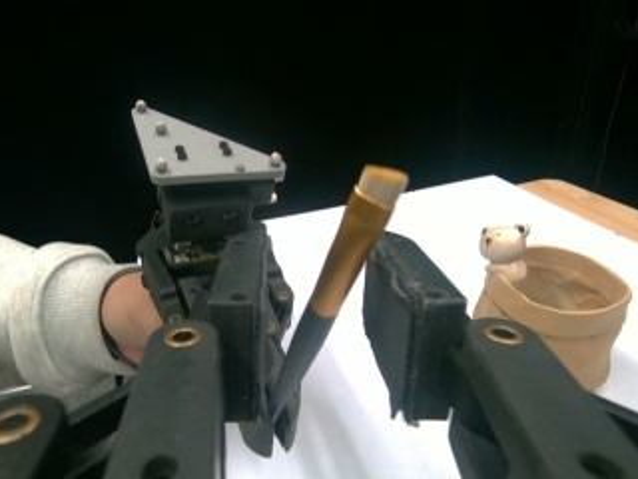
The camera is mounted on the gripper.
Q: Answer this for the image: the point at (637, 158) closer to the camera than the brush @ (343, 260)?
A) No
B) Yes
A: A) No
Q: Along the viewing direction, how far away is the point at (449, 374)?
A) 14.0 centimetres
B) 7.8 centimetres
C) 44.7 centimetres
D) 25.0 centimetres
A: B) 7.8 centimetres
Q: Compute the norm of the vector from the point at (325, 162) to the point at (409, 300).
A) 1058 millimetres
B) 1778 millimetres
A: A) 1058 millimetres
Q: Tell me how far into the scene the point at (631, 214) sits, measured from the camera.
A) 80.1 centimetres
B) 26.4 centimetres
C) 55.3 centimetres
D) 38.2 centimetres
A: C) 55.3 centimetres
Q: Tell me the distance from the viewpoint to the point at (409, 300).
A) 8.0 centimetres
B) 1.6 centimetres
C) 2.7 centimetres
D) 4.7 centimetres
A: A) 8.0 centimetres
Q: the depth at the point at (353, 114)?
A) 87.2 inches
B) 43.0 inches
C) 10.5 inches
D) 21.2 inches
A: B) 43.0 inches
